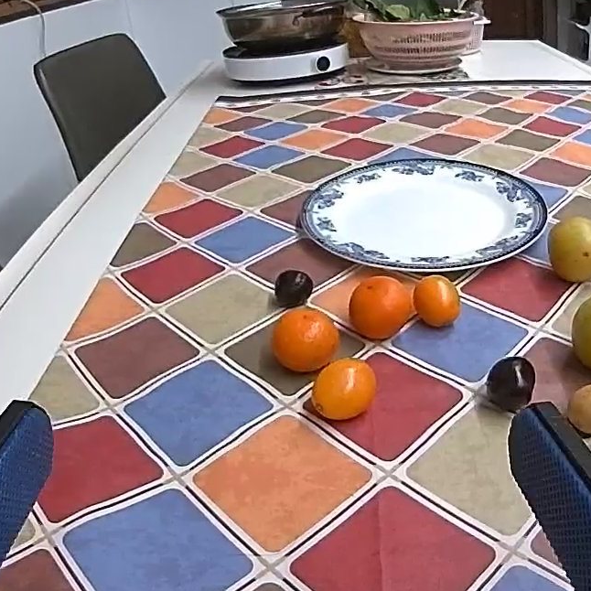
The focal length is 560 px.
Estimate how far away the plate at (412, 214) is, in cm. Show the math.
Physical size ≈ 21.6 cm
Edges: (301, 214), (546, 214)
Size in pixels = 546 − 301 = 245 px
Distance = focal length × physical size ÷ size in pixels = 560 × 21.6 ÷ 245 = 49.4 cm
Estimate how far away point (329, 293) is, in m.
0.41
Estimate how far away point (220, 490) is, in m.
0.26
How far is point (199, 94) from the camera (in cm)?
105.2
